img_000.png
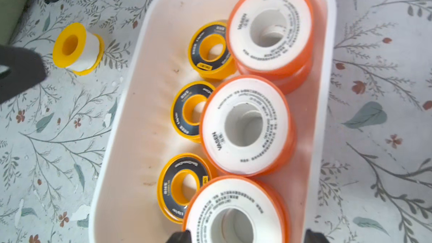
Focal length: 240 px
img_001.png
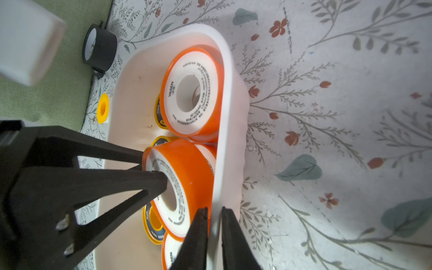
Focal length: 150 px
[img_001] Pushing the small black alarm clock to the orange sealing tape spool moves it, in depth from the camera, closer
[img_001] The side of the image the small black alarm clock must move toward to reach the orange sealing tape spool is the right.
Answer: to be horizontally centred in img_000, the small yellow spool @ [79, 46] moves right.
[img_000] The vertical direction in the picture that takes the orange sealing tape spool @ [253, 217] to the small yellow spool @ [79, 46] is up.
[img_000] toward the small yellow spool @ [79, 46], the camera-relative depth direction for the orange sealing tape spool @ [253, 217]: farther
